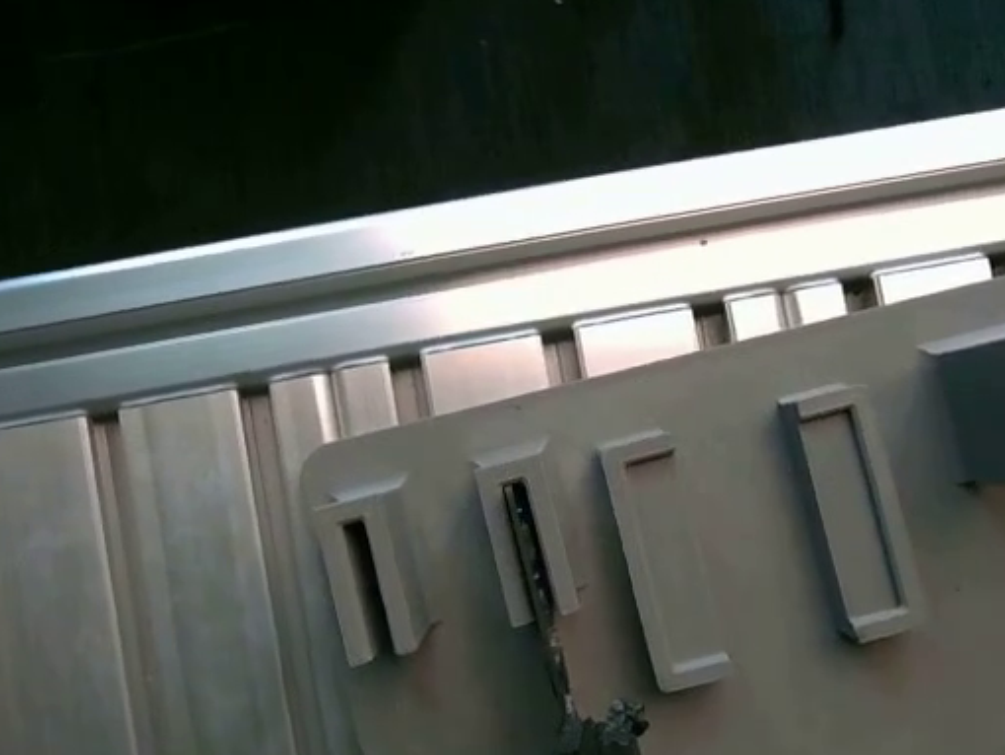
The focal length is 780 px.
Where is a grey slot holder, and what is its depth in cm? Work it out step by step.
Position in the image: (830, 422)
Opposite edges: (822, 389), (886, 635)
Span in pixels = √((886 - 822)² + (635 - 389)²) = 254 px
Real span ≈ 5.9 cm
Distance from the camera = focal length · real span / span in pixels = 780 · 5.9 / 254 = 18.1 cm
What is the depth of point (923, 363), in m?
0.20
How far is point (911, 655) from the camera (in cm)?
19.2
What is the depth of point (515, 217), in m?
0.20
